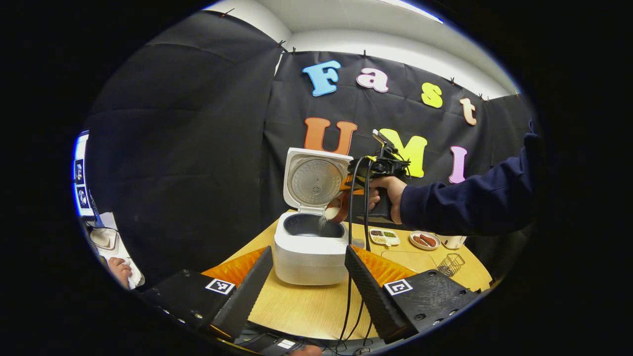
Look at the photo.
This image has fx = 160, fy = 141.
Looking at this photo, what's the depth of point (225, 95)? Point (225, 95) has a depth from the camera of 24.2 inches.
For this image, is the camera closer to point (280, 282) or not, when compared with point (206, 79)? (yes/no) yes
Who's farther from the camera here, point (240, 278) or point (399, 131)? Given point (240, 278) and point (399, 131), the farther one from the lens is point (399, 131).
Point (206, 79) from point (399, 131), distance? As the crow flies, point (206, 79) to point (399, 131) is 44.0 inches.
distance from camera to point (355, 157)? In camera coordinates, point (355, 157) has a depth of 34.4 inches.
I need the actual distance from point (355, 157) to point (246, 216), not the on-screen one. The segment joining point (355, 157) and point (246, 216) has a length of 31.6 inches.
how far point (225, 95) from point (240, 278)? The distance separating point (225, 95) and point (240, 278) is roughly 35.3 inches.
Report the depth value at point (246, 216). In this image, the depth of point (246, 216) is roughly 37.1 inches.
